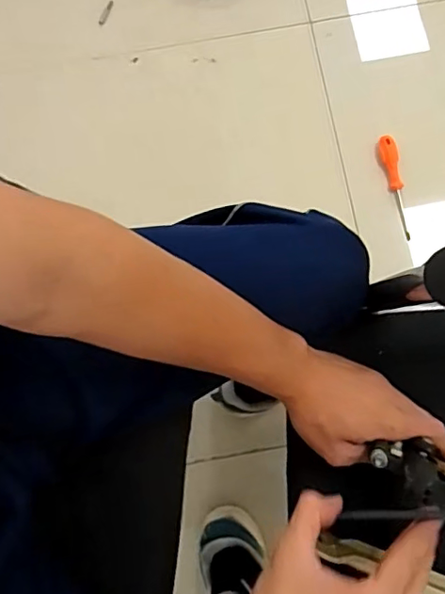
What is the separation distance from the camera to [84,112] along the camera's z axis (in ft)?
3.614

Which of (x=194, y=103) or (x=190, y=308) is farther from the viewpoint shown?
(x=194, y=103)

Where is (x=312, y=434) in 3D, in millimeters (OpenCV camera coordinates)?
(75, 107, 450)

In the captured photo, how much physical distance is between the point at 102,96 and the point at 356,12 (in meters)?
0.569

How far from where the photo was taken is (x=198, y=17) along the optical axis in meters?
1.034

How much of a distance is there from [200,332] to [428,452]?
0.209m

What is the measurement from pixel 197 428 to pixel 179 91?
25.74 inches

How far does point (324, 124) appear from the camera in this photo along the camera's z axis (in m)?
1.044

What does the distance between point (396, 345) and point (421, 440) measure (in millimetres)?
96

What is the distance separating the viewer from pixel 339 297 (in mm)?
485

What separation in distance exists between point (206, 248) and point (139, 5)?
817mm

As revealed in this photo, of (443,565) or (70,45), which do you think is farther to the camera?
(70,45)

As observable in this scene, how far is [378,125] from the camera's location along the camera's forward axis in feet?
3.427

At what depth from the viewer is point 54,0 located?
109.4 cm

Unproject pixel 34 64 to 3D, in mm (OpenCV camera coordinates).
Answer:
(-399, -495, 1096)

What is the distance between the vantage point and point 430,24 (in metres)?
1.004

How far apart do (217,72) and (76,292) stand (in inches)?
34.73

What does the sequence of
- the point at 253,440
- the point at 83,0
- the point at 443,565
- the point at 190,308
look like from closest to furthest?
the point at 190,308 < the point at 443,565 < the point at 253,440 < the point at 83,0

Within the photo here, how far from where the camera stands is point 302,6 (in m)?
1.026

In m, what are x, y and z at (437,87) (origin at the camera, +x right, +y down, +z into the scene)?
(0.456, -0.440, 1.018)

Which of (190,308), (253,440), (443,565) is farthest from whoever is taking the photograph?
(253,440)

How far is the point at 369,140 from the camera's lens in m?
1.039
